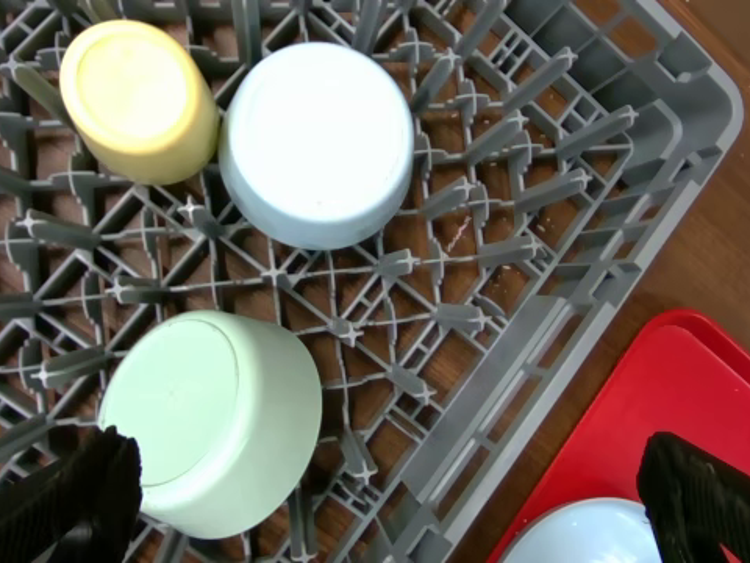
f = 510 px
Query: Direction check: does moving the yellow cup to the grey rack located at [578, 108] mean going left or right in the image?
A. right
B. left
Result: A.
Query: Measured from the camera, is the grey rack located at [578, 108] closer or farther than the yellow cup?
A. closer
B. farther
Result: B.
